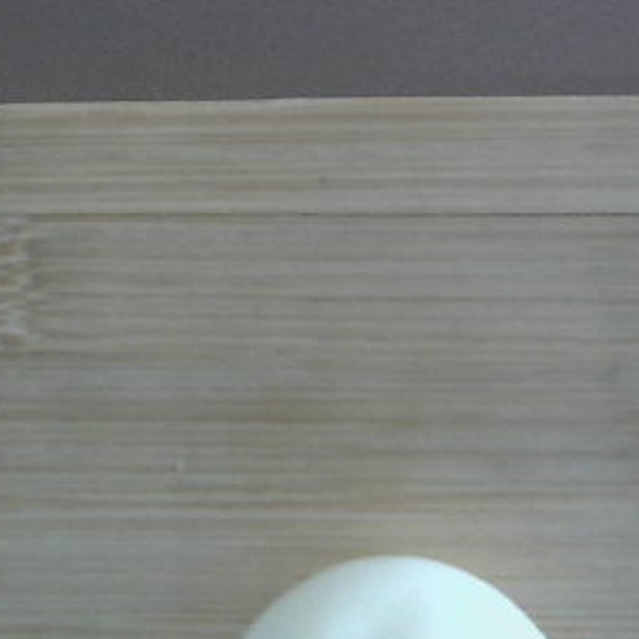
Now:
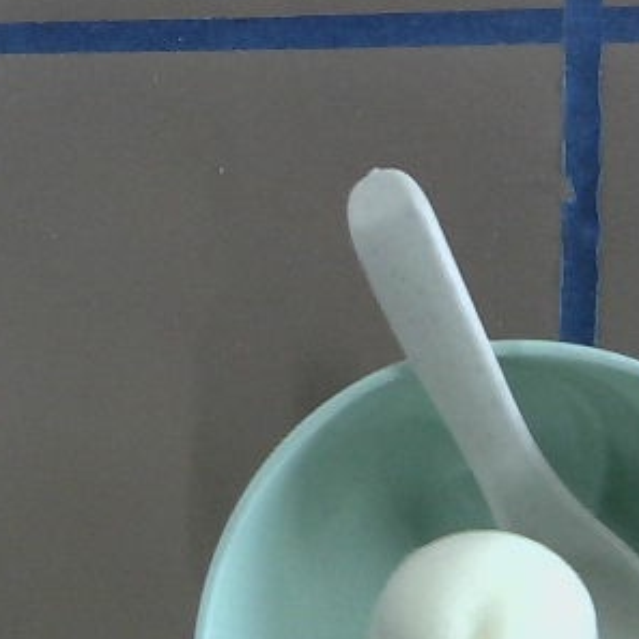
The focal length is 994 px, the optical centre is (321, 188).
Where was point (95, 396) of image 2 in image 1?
out of view
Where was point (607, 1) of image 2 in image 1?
out of view
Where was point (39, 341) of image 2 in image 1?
out of view
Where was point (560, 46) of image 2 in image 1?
out of view
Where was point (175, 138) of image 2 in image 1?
out of view
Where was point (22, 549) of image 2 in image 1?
out of view
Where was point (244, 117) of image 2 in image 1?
out of view
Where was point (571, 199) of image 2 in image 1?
out of view
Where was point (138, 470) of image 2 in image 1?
out of view
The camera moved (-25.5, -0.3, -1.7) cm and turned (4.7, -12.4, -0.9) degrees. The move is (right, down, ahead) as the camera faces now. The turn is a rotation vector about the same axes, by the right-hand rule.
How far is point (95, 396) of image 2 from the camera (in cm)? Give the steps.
Same point in image 1: out of view, so can't triangulate
Depth ≈ 27.9 cm
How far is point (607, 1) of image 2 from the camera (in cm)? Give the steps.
Same point in image 1: out of view, so can't triangulate
Depth ≈ 26.2 cm
